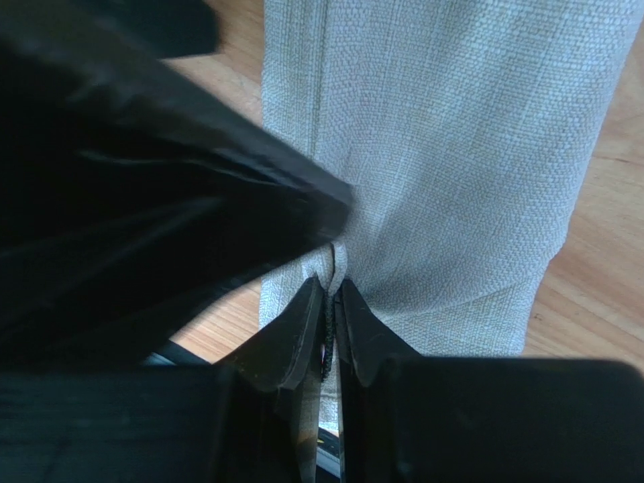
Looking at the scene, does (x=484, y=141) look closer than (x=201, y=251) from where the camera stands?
No

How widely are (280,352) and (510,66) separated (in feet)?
0.30

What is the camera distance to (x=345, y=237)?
148 millimetres

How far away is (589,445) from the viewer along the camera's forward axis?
3.0cm

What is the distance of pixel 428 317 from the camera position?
151mm

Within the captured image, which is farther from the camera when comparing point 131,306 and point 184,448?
point 131,306

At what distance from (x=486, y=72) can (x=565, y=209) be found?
45 millimetres

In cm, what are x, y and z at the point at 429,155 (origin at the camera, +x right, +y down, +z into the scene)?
(3.2, -2.5, 12.8)

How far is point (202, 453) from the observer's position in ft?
0.10

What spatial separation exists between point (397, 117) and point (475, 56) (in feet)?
0.09

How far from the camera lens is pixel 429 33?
0.374 ft

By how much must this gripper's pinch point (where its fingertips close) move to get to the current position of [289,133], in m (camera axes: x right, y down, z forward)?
(-0.012, -0.050, -0.015)

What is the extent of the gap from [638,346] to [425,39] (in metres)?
0.12

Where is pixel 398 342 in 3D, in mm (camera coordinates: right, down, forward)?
(16, 21, 91)

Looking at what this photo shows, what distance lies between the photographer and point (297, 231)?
82mm

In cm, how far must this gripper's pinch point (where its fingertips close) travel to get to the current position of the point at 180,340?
8.6

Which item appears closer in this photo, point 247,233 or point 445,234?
point 247,233

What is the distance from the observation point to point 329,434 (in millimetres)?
206

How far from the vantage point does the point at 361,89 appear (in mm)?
125

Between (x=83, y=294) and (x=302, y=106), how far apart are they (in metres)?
0.09

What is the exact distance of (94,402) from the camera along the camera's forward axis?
33 mm

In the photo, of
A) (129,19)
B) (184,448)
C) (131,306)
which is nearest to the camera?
(184,448)

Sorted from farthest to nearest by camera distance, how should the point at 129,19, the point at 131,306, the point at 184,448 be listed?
the point at 129,19, the point at 131,306, the point at 184,448

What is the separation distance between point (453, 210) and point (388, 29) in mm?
55

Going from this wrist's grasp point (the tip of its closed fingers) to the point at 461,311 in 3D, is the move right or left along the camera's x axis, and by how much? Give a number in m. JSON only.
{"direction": "right", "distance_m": 0.045}

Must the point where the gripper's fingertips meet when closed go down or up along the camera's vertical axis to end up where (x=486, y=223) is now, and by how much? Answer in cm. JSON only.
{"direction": "up", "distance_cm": 2.2}

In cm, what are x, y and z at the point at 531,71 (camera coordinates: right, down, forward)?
(5.4, -4.4, 10.9)
